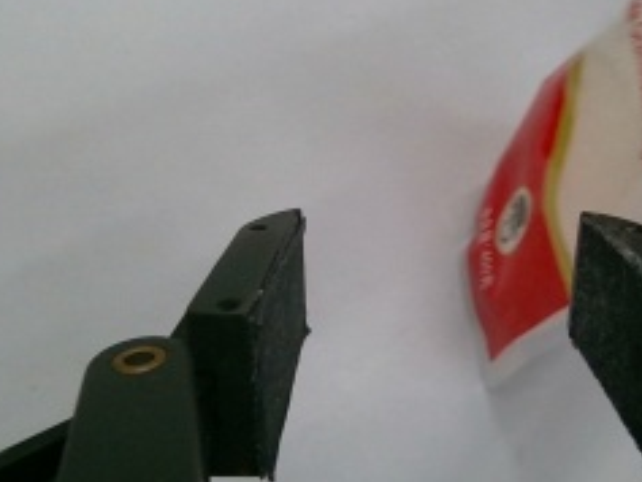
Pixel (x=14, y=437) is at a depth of 6 inches.
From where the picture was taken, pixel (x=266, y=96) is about 9 inches away.
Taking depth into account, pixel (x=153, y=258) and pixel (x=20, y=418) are 2 inches apart.
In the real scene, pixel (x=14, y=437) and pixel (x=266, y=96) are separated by 6 inches, point to point.
